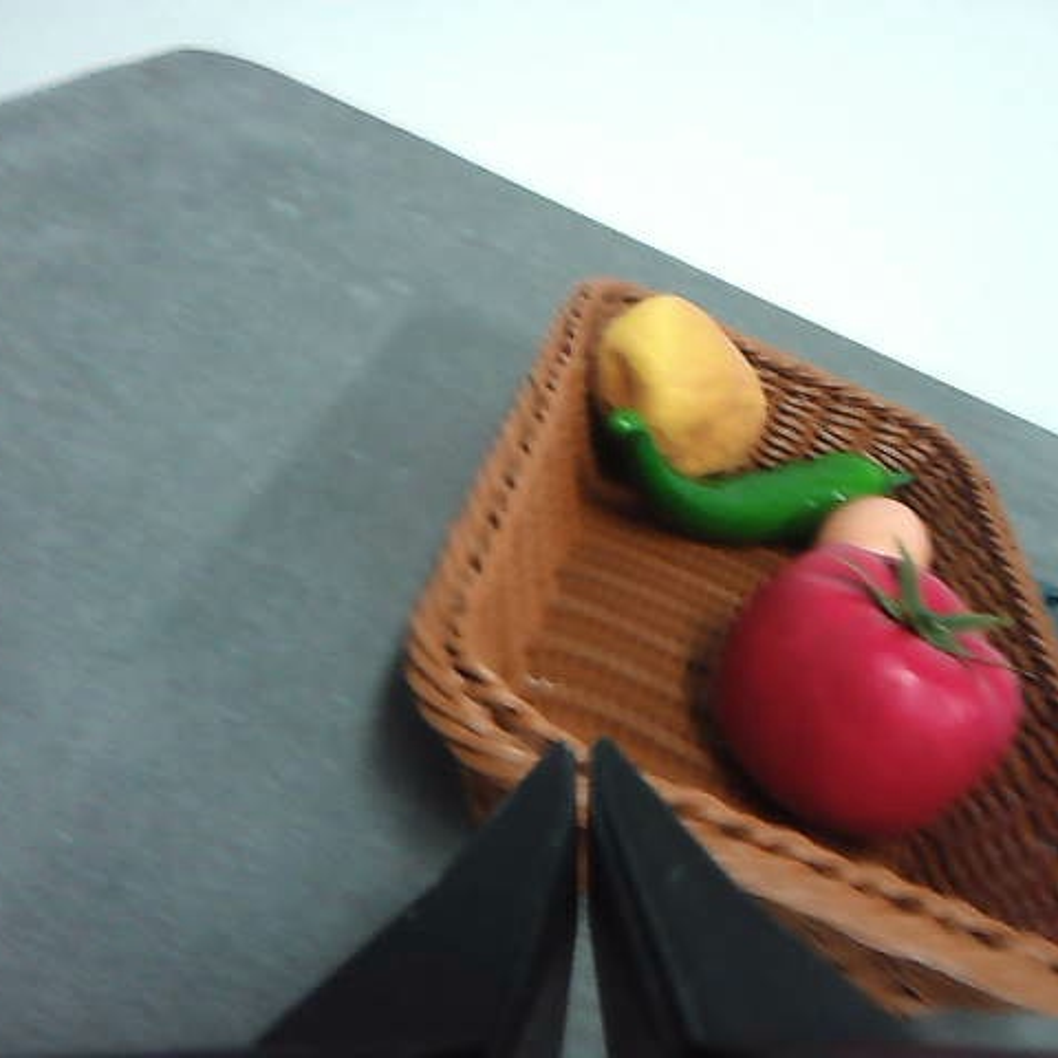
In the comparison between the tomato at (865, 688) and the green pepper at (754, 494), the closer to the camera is the tomato.
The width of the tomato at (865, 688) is 7 centimeters.
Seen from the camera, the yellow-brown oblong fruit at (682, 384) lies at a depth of 36 centimeters.
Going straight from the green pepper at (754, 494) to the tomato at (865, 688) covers 15 centimeters.
